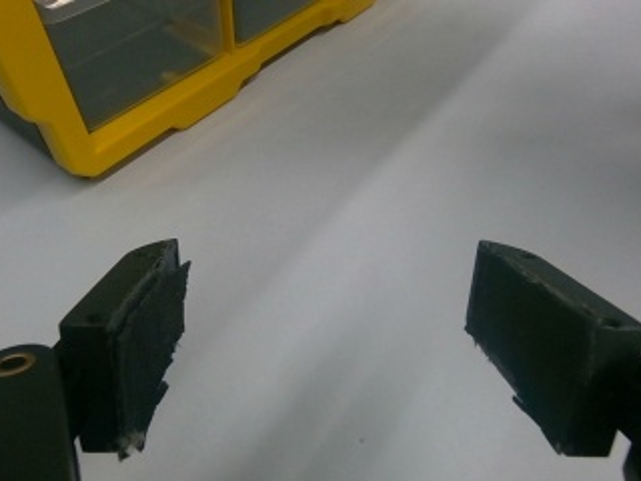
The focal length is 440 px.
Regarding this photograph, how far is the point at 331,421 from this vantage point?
7.21 inches

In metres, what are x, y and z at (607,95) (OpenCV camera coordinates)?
(0.220, -0.111, 0.348)

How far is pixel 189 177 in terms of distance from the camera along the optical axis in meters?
0.26

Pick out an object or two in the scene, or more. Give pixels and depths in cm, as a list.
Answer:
- organiser (115, 99): 23.7 cm

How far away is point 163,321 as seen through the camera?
3.33 inches

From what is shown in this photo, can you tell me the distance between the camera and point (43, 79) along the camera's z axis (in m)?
0.19

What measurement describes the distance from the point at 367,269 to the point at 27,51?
0.19 m

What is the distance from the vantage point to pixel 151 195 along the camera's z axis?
0.25 metres

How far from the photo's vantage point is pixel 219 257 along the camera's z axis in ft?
0.75

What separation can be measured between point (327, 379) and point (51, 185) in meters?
0.20

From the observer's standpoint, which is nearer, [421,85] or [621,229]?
[621,229]

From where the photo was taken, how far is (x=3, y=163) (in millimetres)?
253

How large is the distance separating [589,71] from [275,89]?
257mm

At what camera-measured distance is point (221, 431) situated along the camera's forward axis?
176 mm

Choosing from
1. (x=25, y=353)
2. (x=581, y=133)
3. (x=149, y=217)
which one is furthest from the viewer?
(x=581, y=133)

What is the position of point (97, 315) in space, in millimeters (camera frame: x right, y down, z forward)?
(-36, 12, 67)

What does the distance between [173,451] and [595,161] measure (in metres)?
0.31

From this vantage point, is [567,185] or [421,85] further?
[421,85]
